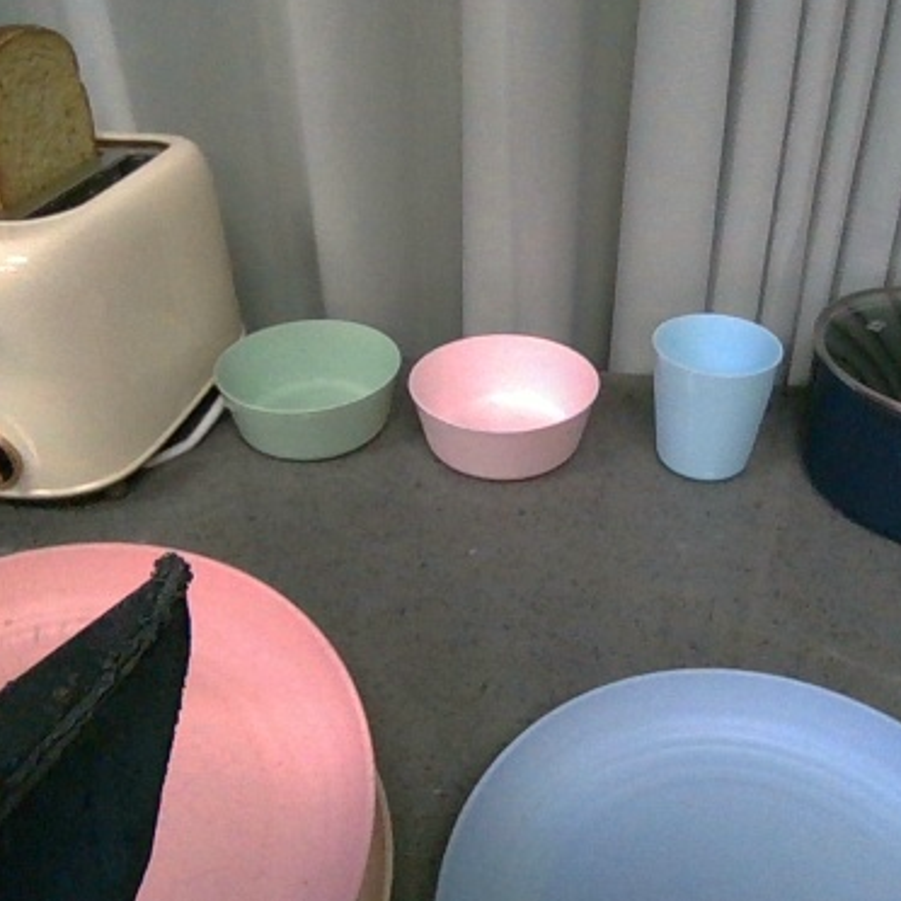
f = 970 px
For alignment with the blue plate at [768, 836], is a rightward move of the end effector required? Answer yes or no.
Yes
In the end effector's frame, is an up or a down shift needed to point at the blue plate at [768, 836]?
Down
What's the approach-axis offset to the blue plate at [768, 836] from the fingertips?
16.0 cm
